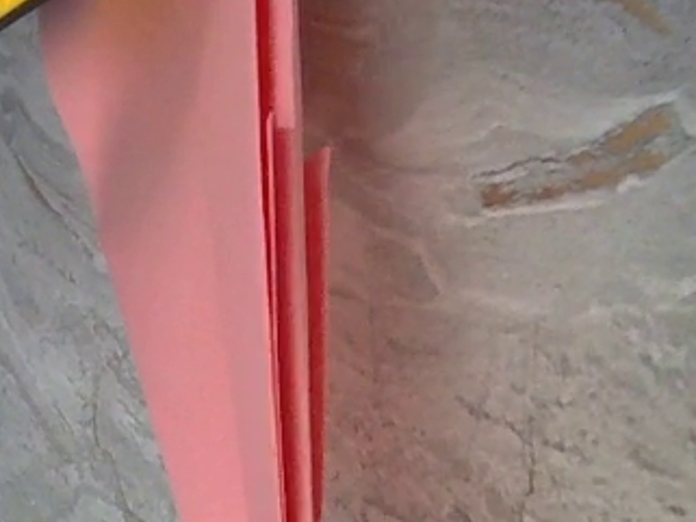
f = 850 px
lens-to-spot at pixel (107,27) distance	15 centimetres
3D distance between the spot at pixel (334,505) and the spot at pixel (116,481)	7 centimetres
depth offset the spot at pixel (382,510) relative to the spot at pixel (619,516)	3 centimetres
